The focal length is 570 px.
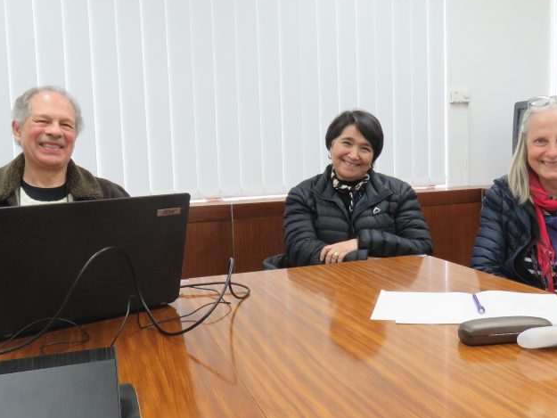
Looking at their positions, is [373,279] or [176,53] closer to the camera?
[373,279]

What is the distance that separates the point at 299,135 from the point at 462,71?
107cm

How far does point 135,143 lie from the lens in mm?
2737

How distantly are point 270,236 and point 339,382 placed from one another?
1971mm

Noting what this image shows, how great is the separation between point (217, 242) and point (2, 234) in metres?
1.76

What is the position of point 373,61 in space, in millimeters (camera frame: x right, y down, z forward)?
(517, -800, 3049)

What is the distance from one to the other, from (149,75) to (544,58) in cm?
235

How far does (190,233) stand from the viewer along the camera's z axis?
8.69ft

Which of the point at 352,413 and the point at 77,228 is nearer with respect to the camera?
the point at 352,413

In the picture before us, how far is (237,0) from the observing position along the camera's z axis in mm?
2802

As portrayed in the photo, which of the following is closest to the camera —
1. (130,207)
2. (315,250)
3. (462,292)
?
(130,207)

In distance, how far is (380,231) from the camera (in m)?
2.27

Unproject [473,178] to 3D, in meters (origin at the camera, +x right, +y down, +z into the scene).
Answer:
(1.16, -0.18, 3.32)

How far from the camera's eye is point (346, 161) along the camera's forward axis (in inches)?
92.6

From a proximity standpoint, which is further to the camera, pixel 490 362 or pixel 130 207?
pixel 130 207

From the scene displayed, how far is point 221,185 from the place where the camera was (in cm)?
286

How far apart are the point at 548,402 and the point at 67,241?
0.78 metres

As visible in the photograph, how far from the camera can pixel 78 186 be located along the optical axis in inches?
79.4

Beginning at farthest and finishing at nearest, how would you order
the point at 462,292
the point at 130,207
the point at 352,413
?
the point at 462,292 > the point at 130,207 > the point at 352,413

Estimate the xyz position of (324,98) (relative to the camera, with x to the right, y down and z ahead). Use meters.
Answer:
(0.25, -0.58, 2.99)

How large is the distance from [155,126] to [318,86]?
0.86 meters

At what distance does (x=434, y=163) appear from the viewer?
323 cm

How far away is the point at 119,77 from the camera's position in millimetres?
2690
